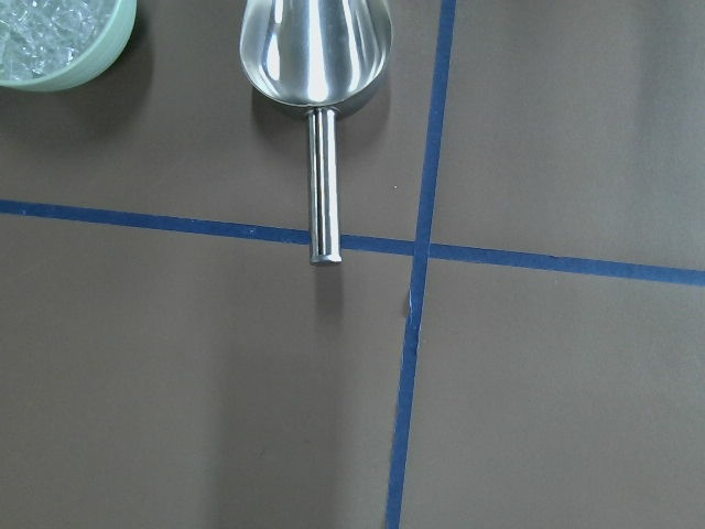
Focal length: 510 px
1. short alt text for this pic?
metal scoop and pale green bowl on taped grey-brown surface
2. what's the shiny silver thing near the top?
It's a metal scoop with a straight handle.
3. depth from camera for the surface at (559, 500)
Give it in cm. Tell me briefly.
The camera is 33.2 centimeters from the surface at (559, 500).
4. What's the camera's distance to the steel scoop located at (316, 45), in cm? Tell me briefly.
Close to 33.2 centimeters.
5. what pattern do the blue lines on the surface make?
a cross
